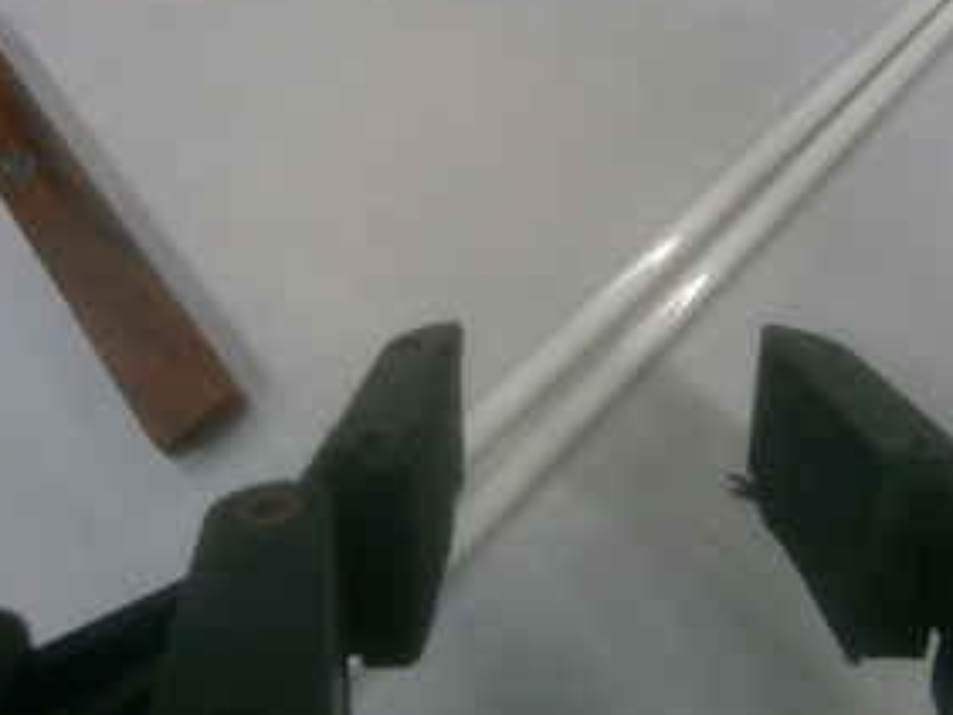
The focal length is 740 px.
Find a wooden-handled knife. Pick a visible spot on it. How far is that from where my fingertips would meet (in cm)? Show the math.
Where the fingertips would meet: pixel (599, 372), depth ≈ 11.2 cm
Wooden-handled knife: pixel (164, 367), depth ≈ 12.5 cm
Forward = object depth − fingertip depth = 12.5 − 11.2 = 1.3 cm
Right of the fingertips ≈ -7.3 cm
Down from the fingertips ≈ 0.0 cm
Total distance = √(forward² + right² + down²) = √(1.3² + (-7.3)² + 0.0²) = 7.4 cm
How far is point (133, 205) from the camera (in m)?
0.142
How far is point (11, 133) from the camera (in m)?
0.135
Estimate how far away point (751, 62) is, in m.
0.140
